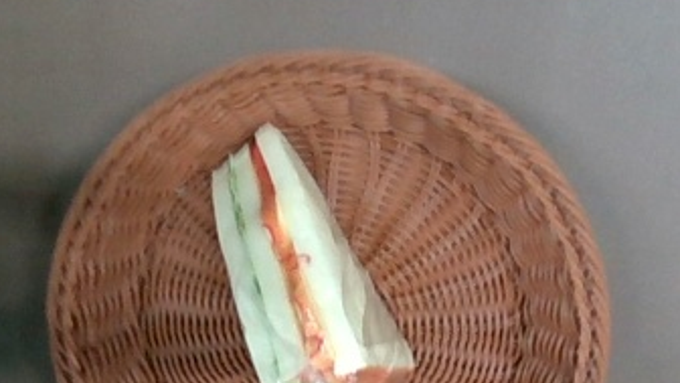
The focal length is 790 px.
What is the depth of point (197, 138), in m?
0.403
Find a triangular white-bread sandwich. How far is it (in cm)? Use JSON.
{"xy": [324, 343], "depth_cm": 33.5}
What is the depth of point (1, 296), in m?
0.475
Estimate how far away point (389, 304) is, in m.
0.433
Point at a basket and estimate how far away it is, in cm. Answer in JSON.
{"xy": [468, 232], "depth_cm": 42.7}
